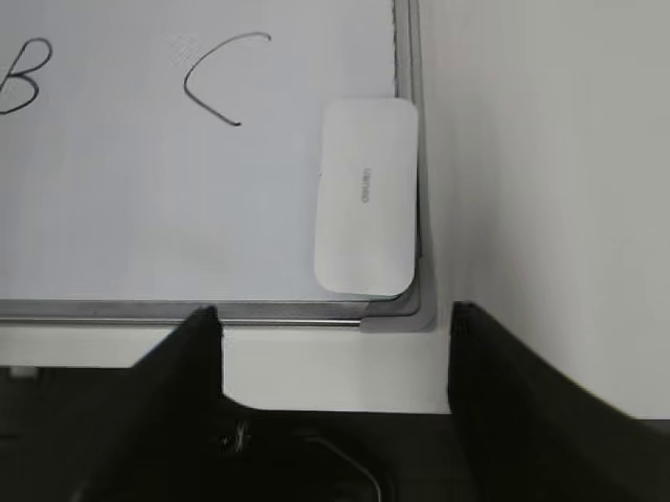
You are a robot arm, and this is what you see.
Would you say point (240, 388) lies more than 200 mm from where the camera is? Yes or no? Yes
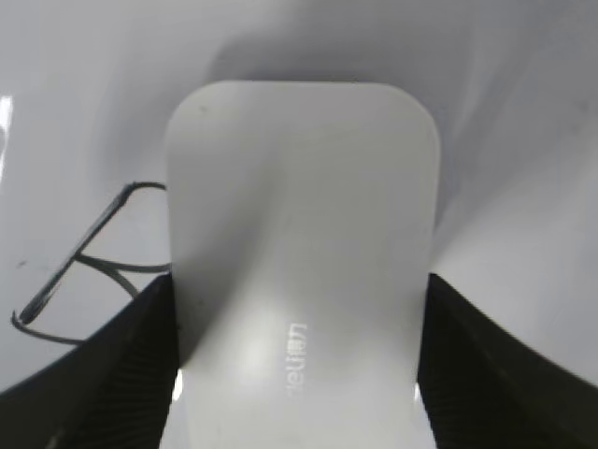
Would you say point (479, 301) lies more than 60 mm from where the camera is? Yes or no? Yes
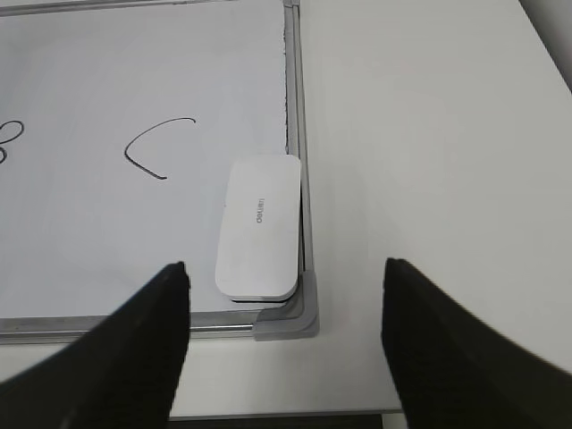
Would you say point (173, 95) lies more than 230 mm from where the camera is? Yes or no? Yes
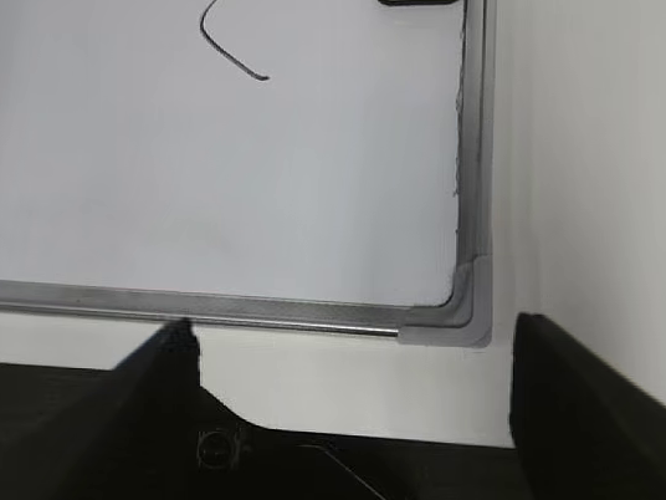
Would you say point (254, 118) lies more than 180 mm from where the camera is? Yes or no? Yes
